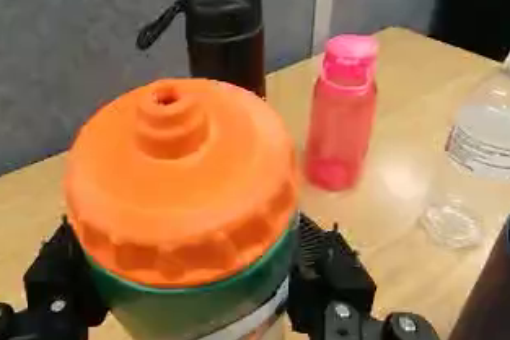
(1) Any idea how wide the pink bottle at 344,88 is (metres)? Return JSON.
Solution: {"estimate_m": 0.06}
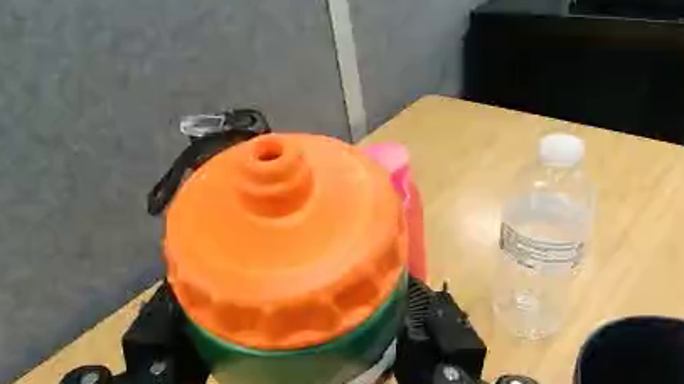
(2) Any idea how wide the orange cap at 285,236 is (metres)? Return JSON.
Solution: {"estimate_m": 0.06}
